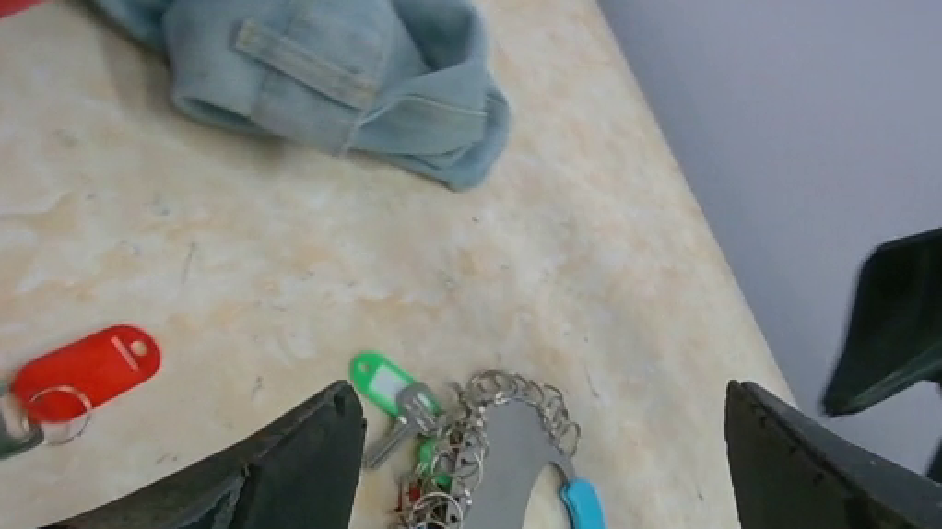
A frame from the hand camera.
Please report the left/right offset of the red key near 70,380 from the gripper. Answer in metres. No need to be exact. Roughly 0.15m to the left for the red key near 70,380.
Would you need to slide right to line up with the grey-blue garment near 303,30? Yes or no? No
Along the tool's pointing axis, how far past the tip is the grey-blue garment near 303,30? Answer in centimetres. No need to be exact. 19cm.
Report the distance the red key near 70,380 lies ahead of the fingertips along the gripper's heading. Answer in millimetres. 45mm.
